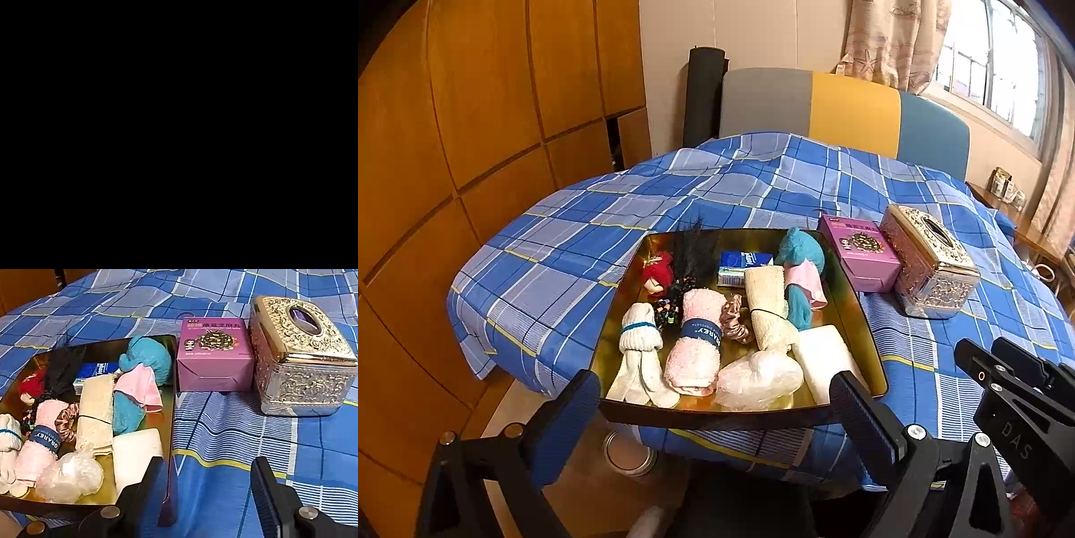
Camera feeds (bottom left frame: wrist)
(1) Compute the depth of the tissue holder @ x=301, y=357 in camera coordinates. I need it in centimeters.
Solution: Around 27.0 centimeters.
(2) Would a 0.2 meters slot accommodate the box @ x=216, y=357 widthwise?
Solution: yes
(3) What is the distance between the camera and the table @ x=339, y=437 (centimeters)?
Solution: I'd estimate 31.1 centimeters.
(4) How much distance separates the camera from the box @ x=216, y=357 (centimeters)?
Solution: 33.3 centimeters from the camera.
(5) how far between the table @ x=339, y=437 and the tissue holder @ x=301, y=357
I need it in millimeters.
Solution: That's roughly 128 millimeters.
